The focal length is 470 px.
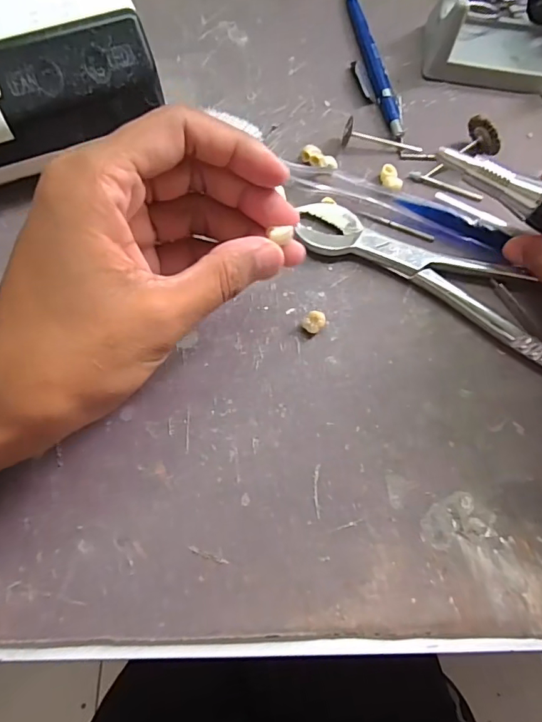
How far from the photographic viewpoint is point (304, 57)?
0.291 meters

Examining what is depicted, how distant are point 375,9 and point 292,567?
34.4 centimetres

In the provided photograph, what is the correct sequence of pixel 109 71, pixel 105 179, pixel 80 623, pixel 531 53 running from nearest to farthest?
pixel 105 179
pixel 80 623
pixel 109 71
pixel 531 53

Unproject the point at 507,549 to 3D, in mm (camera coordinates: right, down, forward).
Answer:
(99, 79, 203)

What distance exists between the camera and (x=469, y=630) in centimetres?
19.3

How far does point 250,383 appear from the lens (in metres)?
0.222

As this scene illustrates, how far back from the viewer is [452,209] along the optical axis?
0.813 feet

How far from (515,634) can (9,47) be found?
1.055 ft

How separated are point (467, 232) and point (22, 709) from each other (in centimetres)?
108.9

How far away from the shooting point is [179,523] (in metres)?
0.201

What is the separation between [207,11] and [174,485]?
11.91 inches

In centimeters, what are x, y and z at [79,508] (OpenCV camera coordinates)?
(-8.1, 6.2, 20.1)

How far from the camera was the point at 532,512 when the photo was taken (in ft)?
0.683

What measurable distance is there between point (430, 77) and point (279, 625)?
0.312 metres

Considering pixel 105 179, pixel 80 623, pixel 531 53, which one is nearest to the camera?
pixel 105 179

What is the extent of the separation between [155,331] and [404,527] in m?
0.133

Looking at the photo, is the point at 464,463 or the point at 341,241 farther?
the point at 341,241

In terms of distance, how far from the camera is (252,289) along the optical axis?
23.6 cm

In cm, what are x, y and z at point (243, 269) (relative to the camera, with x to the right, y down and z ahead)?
(-1.1, -3.5, 17.7)

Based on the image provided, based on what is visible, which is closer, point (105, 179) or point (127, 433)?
point (105, 179)

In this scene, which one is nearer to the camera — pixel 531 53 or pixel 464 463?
pixel 464 463

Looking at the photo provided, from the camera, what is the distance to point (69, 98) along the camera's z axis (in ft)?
0.688

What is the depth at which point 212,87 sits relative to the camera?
280mm
